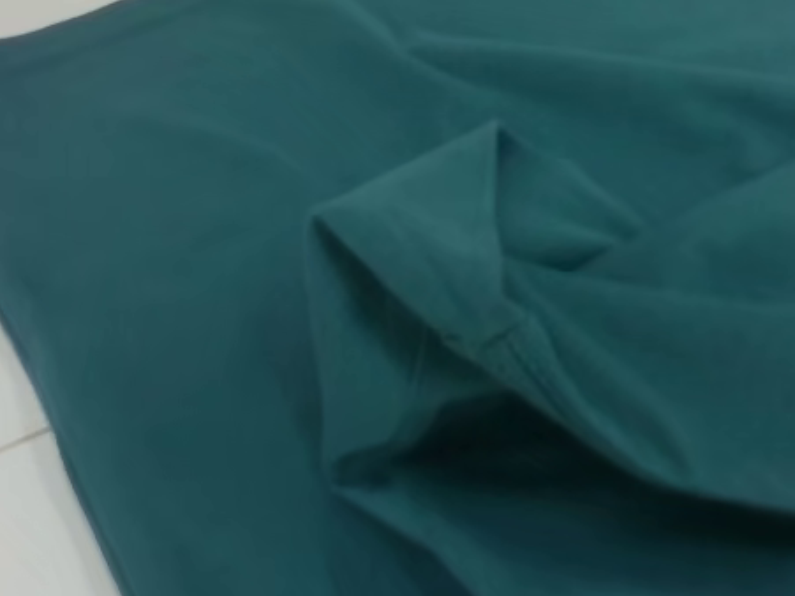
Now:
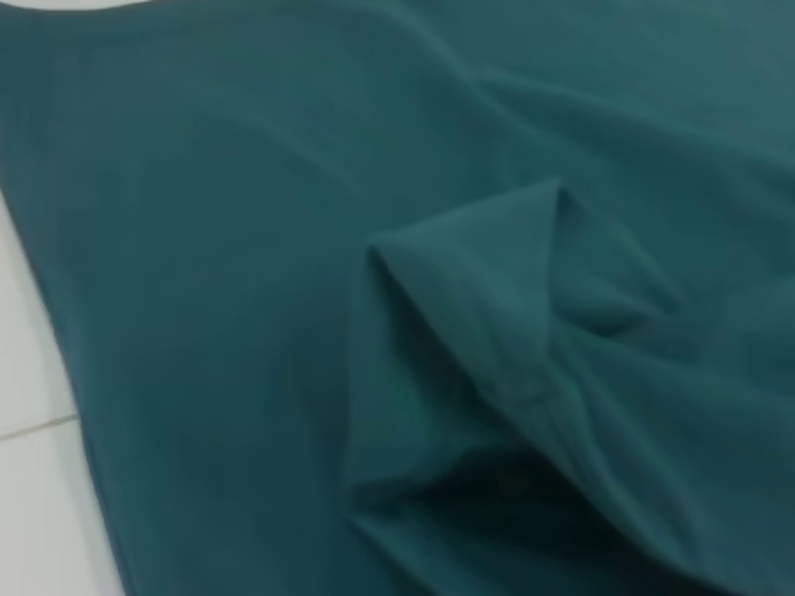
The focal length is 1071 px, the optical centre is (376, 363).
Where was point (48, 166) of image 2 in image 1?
out of view
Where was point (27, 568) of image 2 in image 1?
[20, 584]
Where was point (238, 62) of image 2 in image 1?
[165, 64]
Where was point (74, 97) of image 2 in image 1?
[7, 123]
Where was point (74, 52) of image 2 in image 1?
[1, 79]
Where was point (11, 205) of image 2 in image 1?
out of view
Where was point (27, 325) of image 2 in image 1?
out of view
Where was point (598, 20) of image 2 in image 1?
out of view
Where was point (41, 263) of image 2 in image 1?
out of view
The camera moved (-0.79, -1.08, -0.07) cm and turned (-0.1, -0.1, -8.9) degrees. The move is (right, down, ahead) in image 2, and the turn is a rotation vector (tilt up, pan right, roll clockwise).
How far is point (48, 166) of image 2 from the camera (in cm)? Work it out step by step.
In image 1: out of view, so can't triangulate
Depth by eye: about 36.7 cm
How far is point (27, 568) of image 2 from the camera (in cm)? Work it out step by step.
In image 1: (20, 584)
Lens distortion: small
Corrected for the turn = (20, 584) rotated by (0.1, 0.1, 8.9) degrees = (-8, 524)
Disparity in y = 524 - 568 = -44 px
Pixels from centre = 524 - 363 = 161 px
Depth = (focal length * move down - pixels from centre * move ahead) / disparity = (1071 * (-1.08) - 161 * (-0.07)) / (-44) = (-1156.68 - (-11.27)) / (-44) = -1145.41 / (-44) = 26.0 cm
